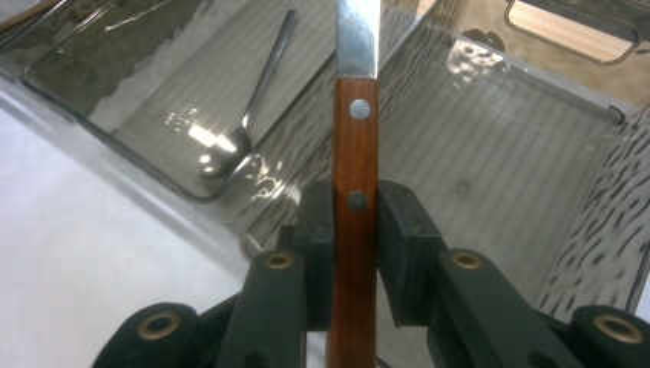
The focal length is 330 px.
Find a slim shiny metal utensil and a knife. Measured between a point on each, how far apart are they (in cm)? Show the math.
Slim shiny metal utensil: pixel (219, 161), depth ≈ 25.1 cm
Knife: pixel (353, 331), depth ≈ 8.6 cm
Offset in the image plane ≈ 10.2 cm
Depth offset = 25.1 − 8.6 = 16.5 cm
Distance = √(offset in the image plane² + depth offset²) = √(10.2² + 16.5²) = 19.4 cm
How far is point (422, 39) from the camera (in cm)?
22.1
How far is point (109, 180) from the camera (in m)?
0.25
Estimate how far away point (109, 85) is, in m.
0.25
